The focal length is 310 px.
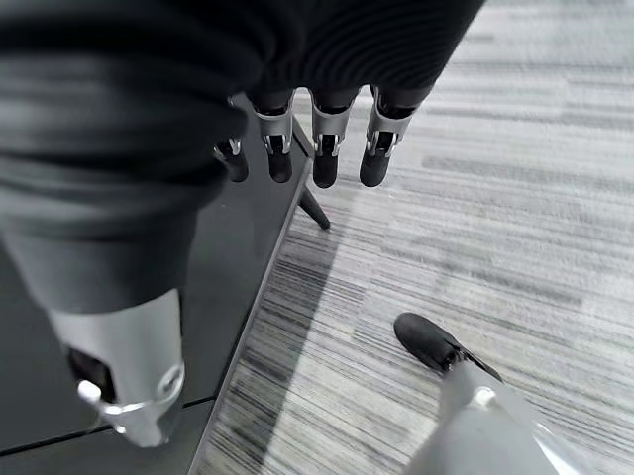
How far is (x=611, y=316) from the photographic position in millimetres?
481

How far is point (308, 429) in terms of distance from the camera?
589 mm

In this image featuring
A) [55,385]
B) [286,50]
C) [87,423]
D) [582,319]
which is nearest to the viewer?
[286,50]

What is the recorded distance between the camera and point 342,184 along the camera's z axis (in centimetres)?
71.3

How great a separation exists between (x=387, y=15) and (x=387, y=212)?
0.615 metres

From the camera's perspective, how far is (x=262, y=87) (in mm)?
84

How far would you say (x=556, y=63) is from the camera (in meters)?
0.613

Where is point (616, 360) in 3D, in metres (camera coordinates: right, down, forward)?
(0.469, 0.162, 0.464)

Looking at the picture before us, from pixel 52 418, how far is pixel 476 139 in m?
0.753

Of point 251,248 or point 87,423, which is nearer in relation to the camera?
point 87,423

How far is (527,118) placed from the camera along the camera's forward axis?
607mm

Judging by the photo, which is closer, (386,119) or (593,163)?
(386,119)

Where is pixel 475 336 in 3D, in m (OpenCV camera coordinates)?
(0.294, 0.144, 0.537)

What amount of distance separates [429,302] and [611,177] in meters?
0.369

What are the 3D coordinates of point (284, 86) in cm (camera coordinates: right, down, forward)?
(-0.5, -4.3, 8.2)

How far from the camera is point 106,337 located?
6.5 centimetres

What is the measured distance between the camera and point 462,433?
235mm

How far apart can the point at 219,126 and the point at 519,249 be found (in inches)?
24.73

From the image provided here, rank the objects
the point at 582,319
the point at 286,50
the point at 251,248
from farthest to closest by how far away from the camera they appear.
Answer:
the point at 582,319 → the point at 251,248 → the point at 286,50

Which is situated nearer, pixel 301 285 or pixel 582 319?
pixel 582 319

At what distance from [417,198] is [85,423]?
61.5 centimetres

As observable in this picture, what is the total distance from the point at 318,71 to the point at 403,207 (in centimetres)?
60.6

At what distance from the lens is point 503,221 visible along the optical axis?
57.2 centimetres
